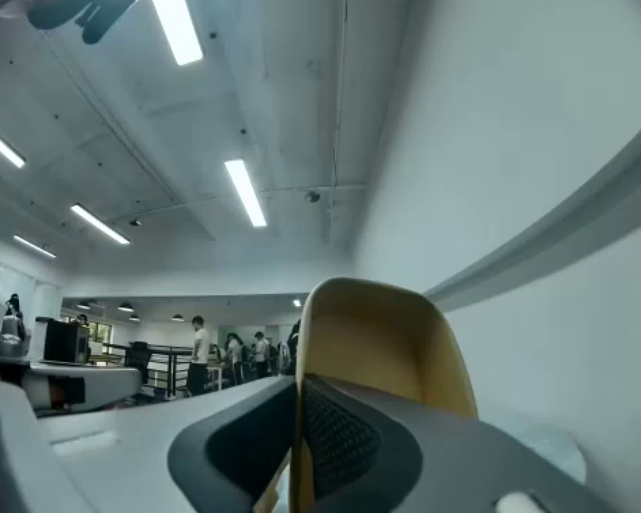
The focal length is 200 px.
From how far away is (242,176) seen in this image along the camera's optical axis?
2047mm

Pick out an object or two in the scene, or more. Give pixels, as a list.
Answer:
- container [392,343]

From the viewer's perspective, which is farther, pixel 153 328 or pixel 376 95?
pixel 153 328

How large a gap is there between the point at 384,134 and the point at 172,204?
3374 mm

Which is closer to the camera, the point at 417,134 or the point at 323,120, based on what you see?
the point at 417,134

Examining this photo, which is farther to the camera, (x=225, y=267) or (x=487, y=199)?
(x=225, y=267)

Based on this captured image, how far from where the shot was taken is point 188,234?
418.8cm

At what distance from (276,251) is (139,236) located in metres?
3.428

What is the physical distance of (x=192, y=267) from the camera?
3.928 meters

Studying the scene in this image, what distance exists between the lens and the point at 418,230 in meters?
1.462

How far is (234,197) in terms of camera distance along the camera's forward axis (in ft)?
9.951

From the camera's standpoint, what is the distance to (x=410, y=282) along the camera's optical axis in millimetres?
1594

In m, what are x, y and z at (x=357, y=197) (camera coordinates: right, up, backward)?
(0.530, 0.845, -2.934)

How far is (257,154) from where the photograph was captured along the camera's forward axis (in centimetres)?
236.2

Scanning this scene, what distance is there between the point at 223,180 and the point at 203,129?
852 millimetres

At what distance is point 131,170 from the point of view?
2374 mm

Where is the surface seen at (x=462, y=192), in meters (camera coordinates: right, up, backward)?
(0.741, 0.346, -0.968)

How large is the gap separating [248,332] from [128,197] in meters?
4.490
